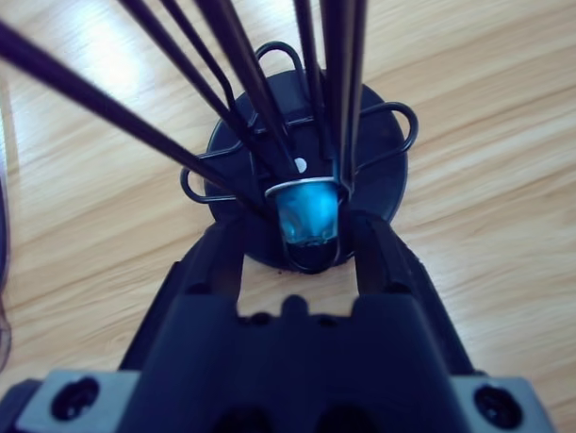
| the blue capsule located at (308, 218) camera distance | 4.6 in |
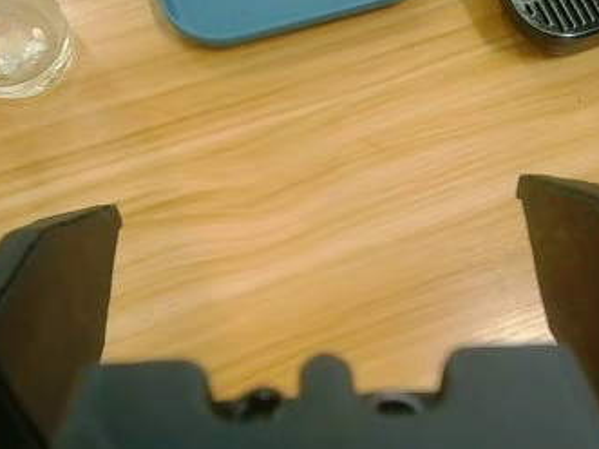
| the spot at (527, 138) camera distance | 12.4 in |
